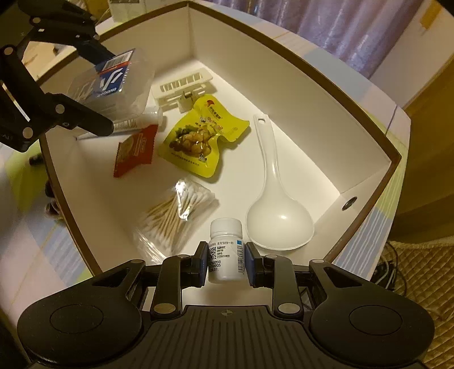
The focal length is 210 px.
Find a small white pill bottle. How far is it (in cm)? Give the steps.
Position in the image: (225, 250)
Edges: (223, 217), (226, 282)
Apparent size = sqrt((226 - 223)^2 + (282 - 217)^2) = 65 px
Real size ≈ 4.2 cm
Distance = focal length * real size / apparent size = 210 * 4.2 / 65 = 13.6 cm
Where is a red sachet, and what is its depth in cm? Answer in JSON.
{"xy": [134, 150], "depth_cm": 22.2}
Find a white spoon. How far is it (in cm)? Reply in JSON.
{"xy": [272, 196], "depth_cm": 23.5}
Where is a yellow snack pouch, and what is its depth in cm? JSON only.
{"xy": [198, 136], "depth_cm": 24.6}
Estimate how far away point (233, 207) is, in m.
0.242
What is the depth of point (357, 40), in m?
0.791
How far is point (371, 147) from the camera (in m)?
0.168
